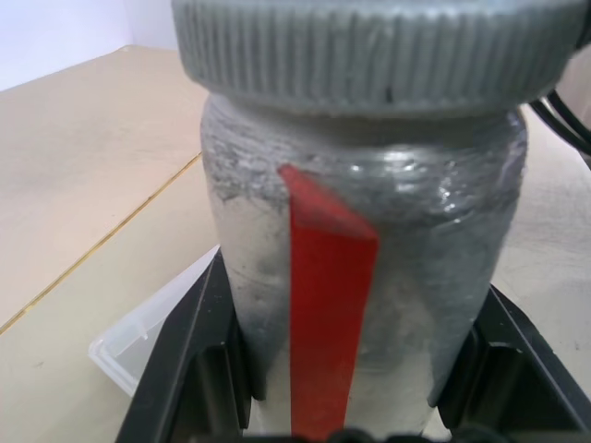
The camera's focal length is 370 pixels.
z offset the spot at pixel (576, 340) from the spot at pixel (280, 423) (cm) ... 11.3
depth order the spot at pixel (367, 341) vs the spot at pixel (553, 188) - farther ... spot at pixel (553, 188)
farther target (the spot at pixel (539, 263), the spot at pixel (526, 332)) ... spot at pixel (539, 263)
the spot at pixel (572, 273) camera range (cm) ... 22.1
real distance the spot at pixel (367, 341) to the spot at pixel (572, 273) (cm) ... 23.0
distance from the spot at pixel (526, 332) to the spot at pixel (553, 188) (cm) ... 28.7
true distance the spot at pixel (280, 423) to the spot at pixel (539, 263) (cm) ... 22.3
